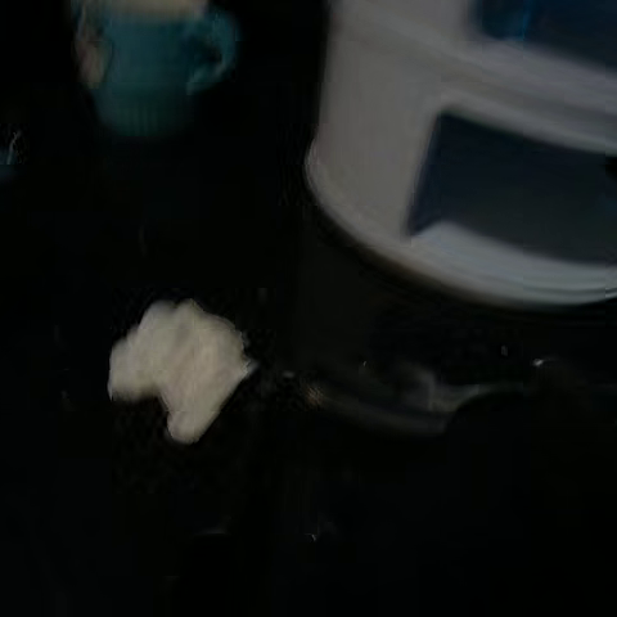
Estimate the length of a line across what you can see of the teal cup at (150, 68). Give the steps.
True size ≈ 9.1 cm
Edges: (79, 68), (232, 68)
Apparent size = 232 - 79 = 153 px
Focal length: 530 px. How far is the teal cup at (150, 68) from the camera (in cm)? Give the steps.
Distance = focal length × true size / apparent size = 530 × 9.1 / 153 = 31.5 cm
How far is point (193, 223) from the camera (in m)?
0.291
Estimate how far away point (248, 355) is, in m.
0.226
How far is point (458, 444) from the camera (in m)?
0.205
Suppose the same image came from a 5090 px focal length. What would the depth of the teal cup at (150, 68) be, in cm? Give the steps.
Distance = focal length × true size / apparent size = 5090 × 9.1 / 153 = 302.7 cm
